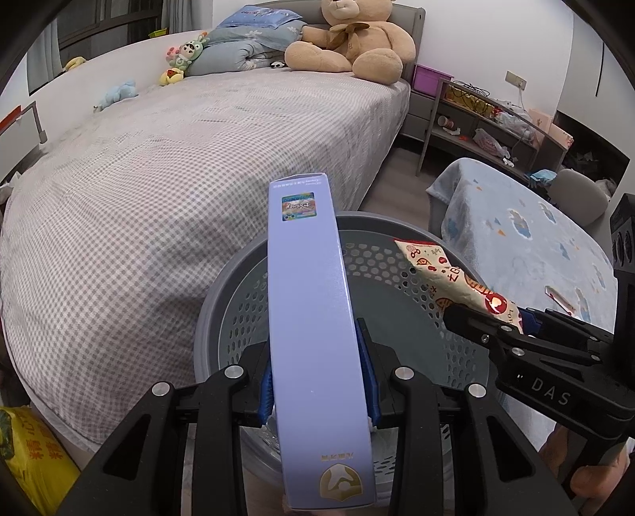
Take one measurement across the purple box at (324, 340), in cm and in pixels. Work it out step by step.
Real size ≈ 3.1 cm
Edge pixels: (270, 347), (356, 337)
Size in the image = √((356 − 270)² + (347 − 337)²) = 87 px
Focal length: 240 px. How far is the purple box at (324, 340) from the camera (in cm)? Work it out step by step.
Distance from the camera = focal length × real size ÷ size in the image = 240 × 3.1 ÷ 87 = 8.6 cm
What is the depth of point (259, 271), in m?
0.23
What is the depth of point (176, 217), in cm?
18.1
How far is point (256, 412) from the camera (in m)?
0.06
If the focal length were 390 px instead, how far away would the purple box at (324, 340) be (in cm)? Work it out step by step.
Distance from the camera = focal length × real size ÷ size in the image = 390 × 3.1 ÷ 87 = 13.9 cm
